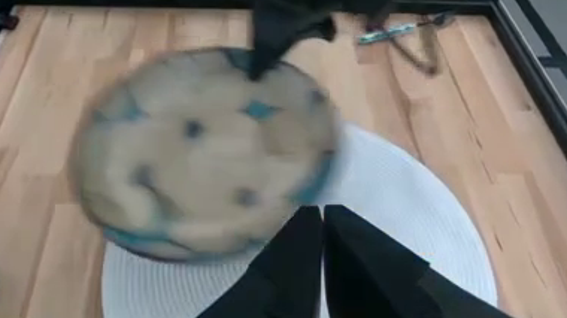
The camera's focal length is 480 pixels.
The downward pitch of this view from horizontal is 52 degrees.
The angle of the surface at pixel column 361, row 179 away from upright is 89 degrees.
